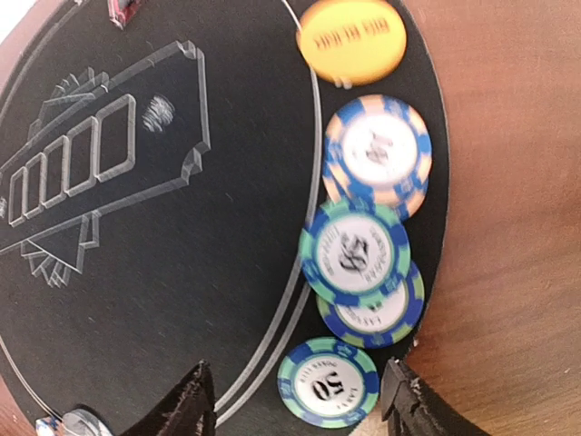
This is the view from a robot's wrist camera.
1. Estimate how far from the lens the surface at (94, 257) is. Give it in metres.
Somewhere near 0.152 metres.
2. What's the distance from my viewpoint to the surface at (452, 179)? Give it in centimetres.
I'd say 10.9 centimetres.
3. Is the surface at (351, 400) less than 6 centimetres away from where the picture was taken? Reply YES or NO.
NO
